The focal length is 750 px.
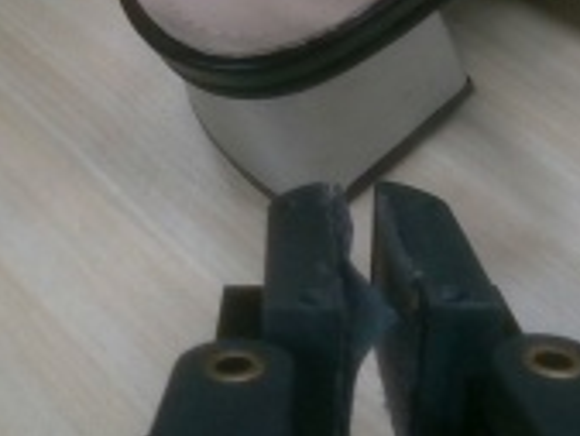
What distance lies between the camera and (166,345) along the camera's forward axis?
0.15m

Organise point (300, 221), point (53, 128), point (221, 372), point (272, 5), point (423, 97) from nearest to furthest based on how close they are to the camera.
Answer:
1. point (221, 372)
2. point (300, 221)
3. point (272, 5)
4. point (423, 97)
5. point (53, 128)

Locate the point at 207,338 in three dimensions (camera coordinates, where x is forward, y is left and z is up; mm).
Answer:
(153, 17, -24)

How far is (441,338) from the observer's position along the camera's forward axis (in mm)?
75

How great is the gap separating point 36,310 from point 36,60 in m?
0.07

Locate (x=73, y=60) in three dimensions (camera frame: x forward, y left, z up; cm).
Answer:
(19.2, 5.6, 4.1)

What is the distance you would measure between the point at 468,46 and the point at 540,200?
0.04 m

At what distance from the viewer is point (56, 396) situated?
152 mm

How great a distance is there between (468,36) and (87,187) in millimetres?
97

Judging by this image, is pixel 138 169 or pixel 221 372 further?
pixel 138 169

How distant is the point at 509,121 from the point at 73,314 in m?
0.10

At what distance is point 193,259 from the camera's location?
162 millimetres

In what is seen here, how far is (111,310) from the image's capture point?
0.16 metres

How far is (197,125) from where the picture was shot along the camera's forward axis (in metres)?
0.18

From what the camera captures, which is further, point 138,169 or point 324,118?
point 138,169

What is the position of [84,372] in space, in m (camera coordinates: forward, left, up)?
(0.154, 0.042, -0.032)

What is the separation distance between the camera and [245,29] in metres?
0.12

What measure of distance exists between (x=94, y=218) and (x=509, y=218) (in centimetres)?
9.1

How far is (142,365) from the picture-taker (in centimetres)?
15.2

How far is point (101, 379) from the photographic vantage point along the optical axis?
15.3cm

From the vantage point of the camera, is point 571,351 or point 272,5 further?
point 272,5

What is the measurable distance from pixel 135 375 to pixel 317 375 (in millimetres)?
87

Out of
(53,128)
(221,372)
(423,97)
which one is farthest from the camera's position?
(53,128)
